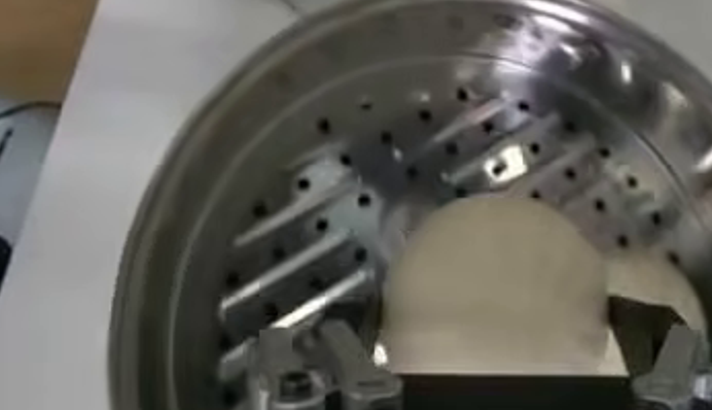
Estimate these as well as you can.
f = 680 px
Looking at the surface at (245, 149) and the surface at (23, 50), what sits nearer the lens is the surface at (245, 149).
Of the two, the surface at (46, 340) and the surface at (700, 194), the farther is the surface at (46, 340).
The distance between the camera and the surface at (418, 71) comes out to 365 mm.
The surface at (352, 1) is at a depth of 300 mm.
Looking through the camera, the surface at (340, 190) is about 354 mm away.
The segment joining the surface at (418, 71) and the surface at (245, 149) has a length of 101 mm.
